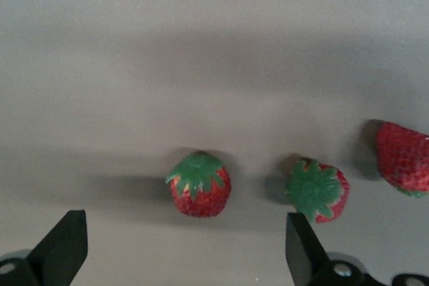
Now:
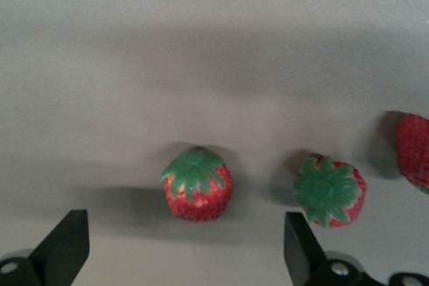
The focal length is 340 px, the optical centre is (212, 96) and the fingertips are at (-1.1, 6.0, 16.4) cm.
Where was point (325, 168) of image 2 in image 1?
[312, 170]
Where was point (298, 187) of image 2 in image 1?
[289, 187]
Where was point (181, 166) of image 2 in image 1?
[186, 168]
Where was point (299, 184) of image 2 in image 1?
[290, 185]
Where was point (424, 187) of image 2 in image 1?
[399, 187]
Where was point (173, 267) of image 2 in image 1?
[177, 256]
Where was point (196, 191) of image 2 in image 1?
[199, 191]
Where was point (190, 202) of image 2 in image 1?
[193, 200]
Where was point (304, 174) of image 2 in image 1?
[294, 175]
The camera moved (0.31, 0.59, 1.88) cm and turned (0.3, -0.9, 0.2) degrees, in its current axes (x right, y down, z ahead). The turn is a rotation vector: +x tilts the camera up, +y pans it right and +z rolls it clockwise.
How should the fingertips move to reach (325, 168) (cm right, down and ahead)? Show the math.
Match in image 1: (312, 170)
Lens distortion: small
With the camera's turn undone = (312, 170) rotated by (-0.3, 0.9, -0.2) degrees = (318, 172)
Parallax in x = 318 - 325 = -7 px, too small to triangulate
Estimated depth: about 15.0 cm
Right of the camera = (x - centre x) * depth / focal length = (325 - 212) * 15.0 / 340 = 5.0 cm
Down from the camera = (y - centre y) * depth / focal length = (168 - 96) * 15.0 / 340 = 3.2 cm
Offset = (right, down, depth) - fingertips = (5.0, 3.2, 15.0) - (-1.1, 6.0, 16.4) = (6.1, -2.8, -1.4) cm
Between the fingers? no
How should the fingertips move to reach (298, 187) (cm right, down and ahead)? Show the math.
Match in image 1: (289, 187)
Lens distortion: small
With the camera's turn undone = (289, 187) rotated by (-0.3, 0.9, -0.2) degrees = (295, 189)
Parallax in x = 295 - 298 = -3 px, too small to triangulate
Estimated depth: about 15.2 cm
Right of the camera = (x - centre x) * depth / focal length = (298 - 212) * 15.2 / 340 = 3.8 cm
Down from the camera = (y - centre y) * depth / focal length = (187 - 96) * 15.2 / 340 = 4.1 cm
Offset = (right, down, depth) - fingertips = (3.8, 4.1, 15.2) - (-1.1, 6.0, 16.4) = (4.9, -1.9, -1.2) cm
Between the fingers? no
